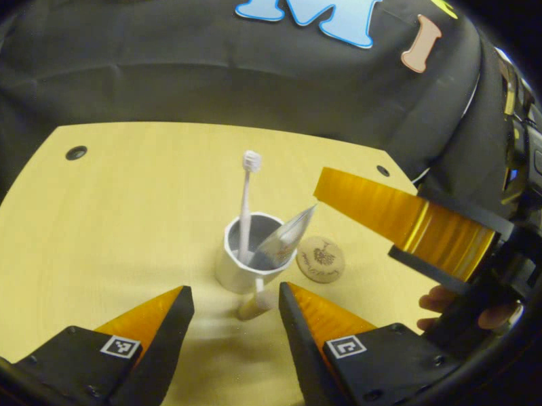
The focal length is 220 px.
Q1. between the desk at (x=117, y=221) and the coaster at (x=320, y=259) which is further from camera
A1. The coaster

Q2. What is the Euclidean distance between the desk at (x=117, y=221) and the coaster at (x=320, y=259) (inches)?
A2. Around 14.1 inches

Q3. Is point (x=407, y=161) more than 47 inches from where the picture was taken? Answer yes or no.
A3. No

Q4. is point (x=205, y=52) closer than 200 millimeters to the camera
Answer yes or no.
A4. No

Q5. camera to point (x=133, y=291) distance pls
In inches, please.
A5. Around 9.1 inches

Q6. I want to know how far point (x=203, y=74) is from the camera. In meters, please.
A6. Around 0.454 meters

